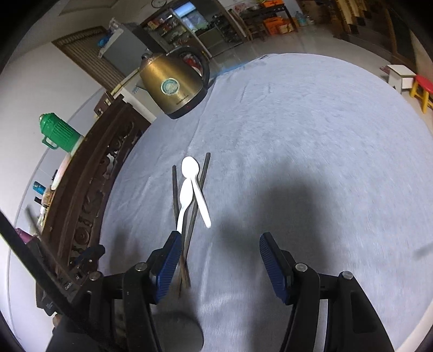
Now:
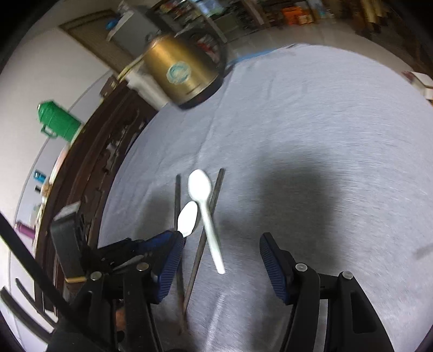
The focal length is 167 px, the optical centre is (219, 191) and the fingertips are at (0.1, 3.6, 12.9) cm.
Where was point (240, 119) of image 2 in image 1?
[220, 118]
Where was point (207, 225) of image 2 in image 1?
[198, 195]
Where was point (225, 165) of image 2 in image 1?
[210, 151]
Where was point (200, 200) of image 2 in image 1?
[191, 177]
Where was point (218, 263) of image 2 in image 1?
[207, 220]
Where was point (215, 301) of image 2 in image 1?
[206, 253]
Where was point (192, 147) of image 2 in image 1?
[183, 144]
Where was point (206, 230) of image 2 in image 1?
[197, 199]
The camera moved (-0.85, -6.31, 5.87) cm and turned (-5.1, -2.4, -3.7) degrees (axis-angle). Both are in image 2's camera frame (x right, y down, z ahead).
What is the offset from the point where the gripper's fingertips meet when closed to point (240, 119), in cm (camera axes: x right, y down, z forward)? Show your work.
In image 1: (220, 118)
Lens distortion: too large to triangulate
Estimated depth ≈ 26.0 cm
Right of the camera ≈ 3.6 cm
Down from the camera ≈ -12.0 cm
Offset = (right, down, depth) - fingertips = (3.6, -12.0, 26.0) - (0.1, 3.6, 12.9) = (3.5, -15.6, 13.1) cm
Between the fingers? no
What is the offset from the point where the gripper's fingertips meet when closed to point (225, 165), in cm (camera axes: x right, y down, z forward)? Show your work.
In image 1: (210, 151)
Lens distortion: small
With the camera's turn undone = (210, 151) rotated by (5.1, 2.4, 3.7) degrees = (220, 135)
Disparity in y = 135 - 165 = -30 px
Pixels from centre = 135 - 191 = -56 px
Depth = (focal length × move down - pixels from centre × move ahead) / disparity = (167 × (-6.31) - (-56) × 5.87) / (-30) = (-1053.77 - (-328.72)) / (-30) = -725.05 / (-30) = 24.2 cm
Right of the camera = (x - centre x) × depth / focal length = (225 - 219) × 24.2 / 167 = 0.9 cm
Down from the camera = (y - centre y) × depth / focal length = (165 - 191) × 24.2 / 167 = -3.8 cm
Offset = (right, down, depth) - fingertips = (0.9, -3.8, 24.2) - (0.1, 3.6, 12.9) = (0.8, -7.4, 11.3) cm
Between the fingers? no
